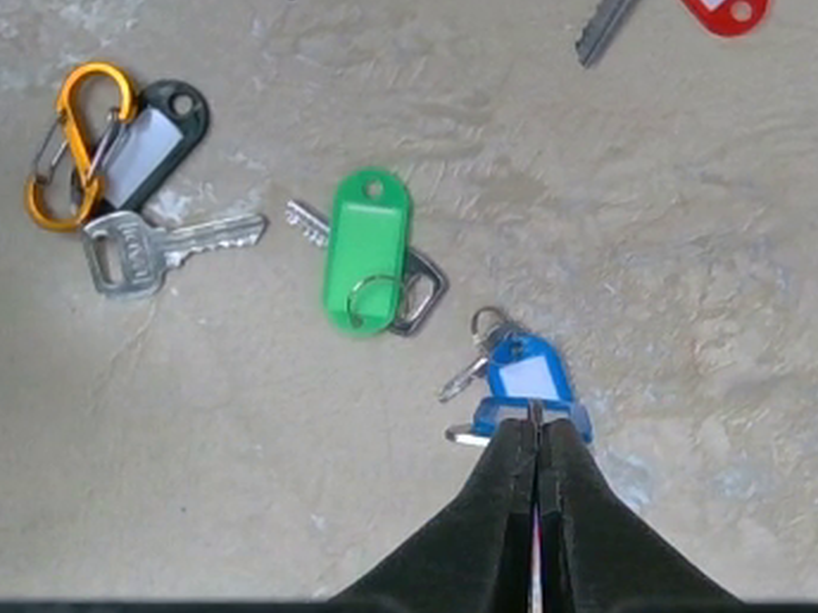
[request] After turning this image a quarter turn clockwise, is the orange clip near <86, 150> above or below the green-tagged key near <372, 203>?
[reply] above
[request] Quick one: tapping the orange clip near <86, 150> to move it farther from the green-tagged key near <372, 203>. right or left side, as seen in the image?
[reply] right
